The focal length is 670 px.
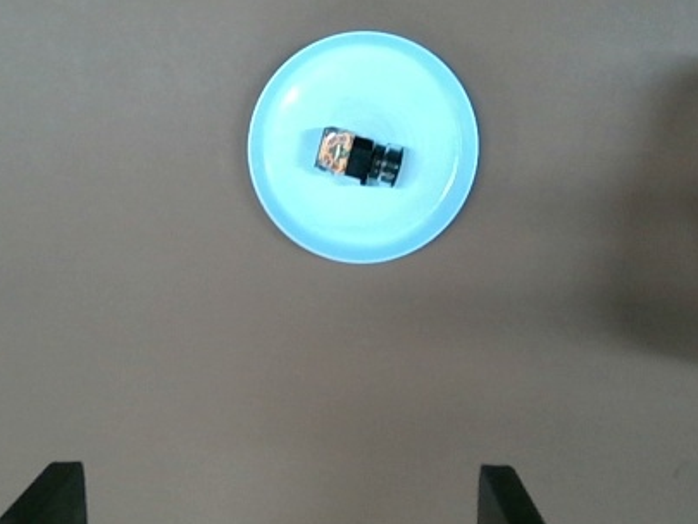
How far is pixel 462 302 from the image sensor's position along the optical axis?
58.9 centimetres

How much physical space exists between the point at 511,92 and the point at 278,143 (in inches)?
7.71

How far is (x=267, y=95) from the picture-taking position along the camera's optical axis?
0.53 meters

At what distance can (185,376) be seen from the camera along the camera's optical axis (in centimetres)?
60.1

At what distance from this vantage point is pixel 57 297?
1.915 feet

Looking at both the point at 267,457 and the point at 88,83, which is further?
the point at 267,457

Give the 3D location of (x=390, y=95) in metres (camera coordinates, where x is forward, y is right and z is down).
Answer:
(0.542, 0.033, -0.135)

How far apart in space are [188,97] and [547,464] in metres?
0.46

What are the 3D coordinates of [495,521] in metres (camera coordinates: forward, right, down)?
(0.138, 0.030, 0.053)

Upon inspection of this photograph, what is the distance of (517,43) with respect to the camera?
542mm

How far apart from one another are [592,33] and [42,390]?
22.38 inches

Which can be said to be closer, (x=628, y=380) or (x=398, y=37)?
(x=398, y=37)

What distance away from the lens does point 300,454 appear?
0.62m

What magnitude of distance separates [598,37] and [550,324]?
24.4 cm

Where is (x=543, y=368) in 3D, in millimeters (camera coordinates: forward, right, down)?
(603, 173, 94)

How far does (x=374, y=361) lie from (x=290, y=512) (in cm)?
17.1

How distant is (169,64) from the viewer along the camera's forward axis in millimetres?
542

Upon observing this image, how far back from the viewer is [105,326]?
0.59 meters

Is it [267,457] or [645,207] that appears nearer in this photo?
[645,207]

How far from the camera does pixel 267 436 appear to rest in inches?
24.18

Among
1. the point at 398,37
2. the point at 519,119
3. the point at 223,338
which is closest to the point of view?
the point at 398,37

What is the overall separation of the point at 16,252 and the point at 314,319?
26.9 centimetres

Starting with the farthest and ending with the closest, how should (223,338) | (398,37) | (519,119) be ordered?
(223,338), (519,119), (398,37)
